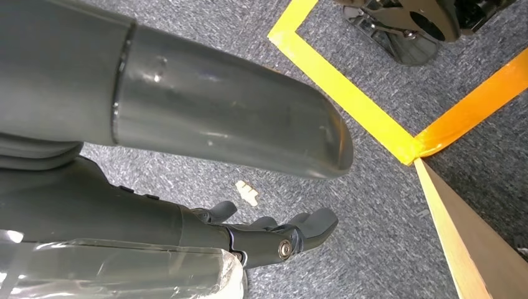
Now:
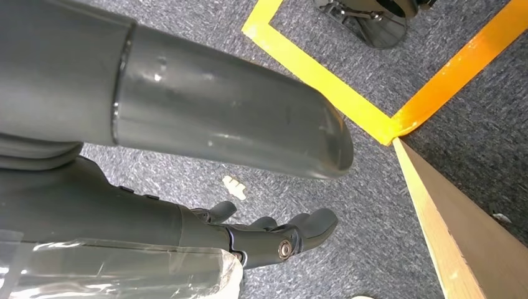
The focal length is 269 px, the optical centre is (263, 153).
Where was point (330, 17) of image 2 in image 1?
[359, 30]
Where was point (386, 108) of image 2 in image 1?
[410, 127]
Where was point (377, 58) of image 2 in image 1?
[405, 75]
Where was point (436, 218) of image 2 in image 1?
[470, 266]
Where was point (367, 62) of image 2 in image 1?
[394, 78]
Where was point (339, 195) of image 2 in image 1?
[353, 211]
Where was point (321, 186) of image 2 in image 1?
[335, 200]
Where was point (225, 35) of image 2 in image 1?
[250, 40]
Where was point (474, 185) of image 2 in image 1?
[498, 215]
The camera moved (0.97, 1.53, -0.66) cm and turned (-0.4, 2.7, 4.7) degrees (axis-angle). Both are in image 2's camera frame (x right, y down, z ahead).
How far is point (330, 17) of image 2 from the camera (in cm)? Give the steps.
In image 1: (359, 30)
Lens distortion: small
Corrected for the turn = (359, 30) rotated by (0.4, -2.7, -4.7) degrees = (335, 23)
Parallax in y = 23 − 17 = 6 px, too small to triangulate
Depth by eye ≈ 63.8 cm
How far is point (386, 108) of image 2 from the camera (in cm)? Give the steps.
In image 1: (410, 127)
Lens distortion: small
Corrected for the turn = (410, 127) rotated by (0.4, -2.7, -4.7) degrees = (391, 115)
Parallax in y = 115 − 108 = 7 px, too small to triangulate
Depth by eye ≈ 61.9 cm
